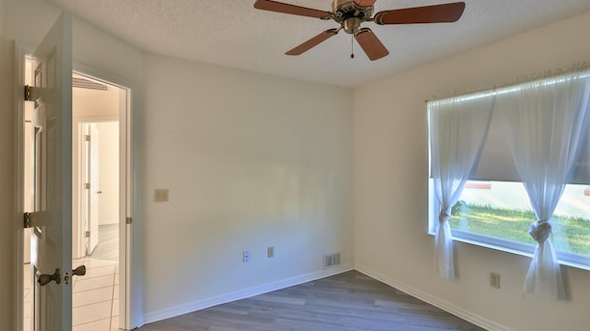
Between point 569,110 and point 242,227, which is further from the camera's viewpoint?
point 242,227

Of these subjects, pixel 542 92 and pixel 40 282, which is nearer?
pixel 40 282

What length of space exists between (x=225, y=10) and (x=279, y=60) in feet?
3.22

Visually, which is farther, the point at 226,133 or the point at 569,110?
the point at 226,133

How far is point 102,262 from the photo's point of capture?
161 inches

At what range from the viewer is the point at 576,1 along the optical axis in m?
1.76

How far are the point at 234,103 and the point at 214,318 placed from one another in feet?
6.96

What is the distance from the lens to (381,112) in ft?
11.4

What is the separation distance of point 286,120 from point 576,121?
248 cm

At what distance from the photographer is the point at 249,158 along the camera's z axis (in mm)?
3103

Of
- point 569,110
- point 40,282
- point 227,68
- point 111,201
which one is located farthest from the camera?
point 111,201

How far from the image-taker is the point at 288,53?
6.11 ft

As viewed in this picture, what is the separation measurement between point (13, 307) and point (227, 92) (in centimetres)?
226

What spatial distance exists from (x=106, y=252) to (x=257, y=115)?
11.5 ft

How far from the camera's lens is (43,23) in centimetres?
175

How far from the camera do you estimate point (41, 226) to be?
4.77 ft

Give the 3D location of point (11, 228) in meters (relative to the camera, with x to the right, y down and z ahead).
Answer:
(-1.57, 0.35, 1.58)

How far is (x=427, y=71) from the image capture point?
2.92 m

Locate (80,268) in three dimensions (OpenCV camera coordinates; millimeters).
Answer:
(-966, 465, 1282)

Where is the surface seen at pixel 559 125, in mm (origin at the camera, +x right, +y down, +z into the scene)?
(1855, -277, 1974)

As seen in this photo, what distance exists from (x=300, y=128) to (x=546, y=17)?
7.64 ft

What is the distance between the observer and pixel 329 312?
2.77 m

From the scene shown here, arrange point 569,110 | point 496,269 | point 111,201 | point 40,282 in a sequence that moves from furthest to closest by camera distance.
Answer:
1. point 111,201
2. point 496,269
3. point 569,110
4. point 40,282
